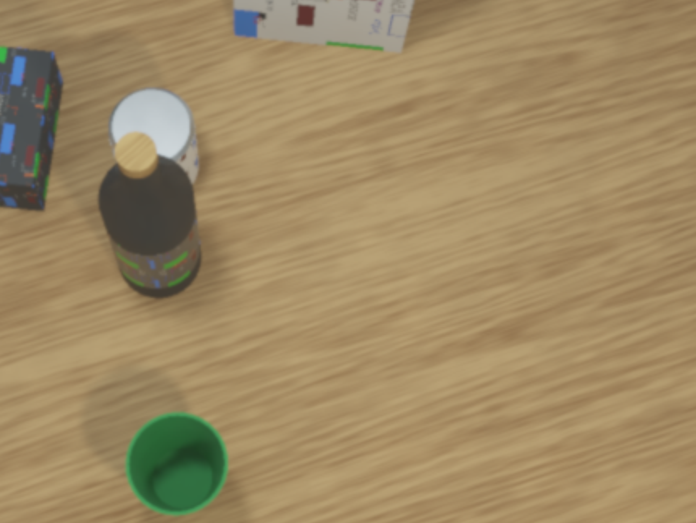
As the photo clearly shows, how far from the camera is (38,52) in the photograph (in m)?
1.33

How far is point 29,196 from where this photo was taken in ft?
4.37

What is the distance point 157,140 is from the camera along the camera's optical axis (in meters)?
1.28

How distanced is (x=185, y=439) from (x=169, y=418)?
69 millimetres

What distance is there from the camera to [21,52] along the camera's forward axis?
4.362 ft

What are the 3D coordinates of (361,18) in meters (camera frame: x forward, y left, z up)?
(1.366, -0.013, 0.220)

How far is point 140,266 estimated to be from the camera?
4.106 ft

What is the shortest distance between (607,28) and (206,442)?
0.56 m

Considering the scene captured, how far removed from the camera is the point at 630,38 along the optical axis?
1454 millimetres

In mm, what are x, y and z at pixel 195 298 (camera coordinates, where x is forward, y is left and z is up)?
(1363, 138, -34)

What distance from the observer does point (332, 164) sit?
1.40m

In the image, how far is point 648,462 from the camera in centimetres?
135.1

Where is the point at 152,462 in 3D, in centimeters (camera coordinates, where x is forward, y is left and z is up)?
(130.6, 16.8, -17.3)

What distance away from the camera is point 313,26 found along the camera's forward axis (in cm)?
139.3
